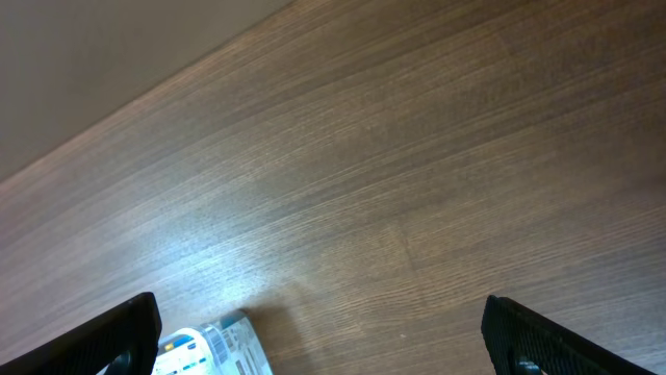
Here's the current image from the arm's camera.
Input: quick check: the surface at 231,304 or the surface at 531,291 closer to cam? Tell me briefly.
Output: The surface at 531,291.
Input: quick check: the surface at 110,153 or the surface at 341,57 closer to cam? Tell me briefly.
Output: The surface at 341,57.
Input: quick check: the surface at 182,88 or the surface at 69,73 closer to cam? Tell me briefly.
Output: The surface at 69,73.
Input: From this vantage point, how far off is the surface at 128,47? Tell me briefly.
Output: I'd estimate 36.8 cm.
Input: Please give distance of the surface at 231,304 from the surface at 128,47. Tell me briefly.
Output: Estimated: 31.5 cm.
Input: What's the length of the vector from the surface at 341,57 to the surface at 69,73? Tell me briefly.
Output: Looks like 30.2 cm.
